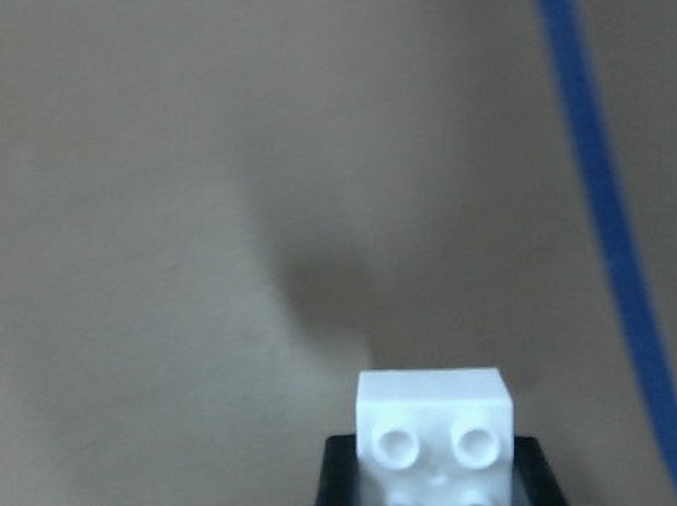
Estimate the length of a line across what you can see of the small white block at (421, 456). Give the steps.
Physical size ≈ 3.1 cm
Endpoints: (359, 456), (511, 456)
Size in the image = 511 - 359 = 152 px
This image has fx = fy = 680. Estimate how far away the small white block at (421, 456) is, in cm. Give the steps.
Distance from the camera = focal length * physical size / size in the image = 680 * 3.1 / 152 = 13.9 cm
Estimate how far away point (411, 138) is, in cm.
19.8
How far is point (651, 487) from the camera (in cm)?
20.5
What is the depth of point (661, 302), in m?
0.200
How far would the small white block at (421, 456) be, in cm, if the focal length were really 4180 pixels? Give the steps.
Distance from the camera = focal length * physical size / size in the image = 4180 * 3.1 / 152 = 85.2 cm
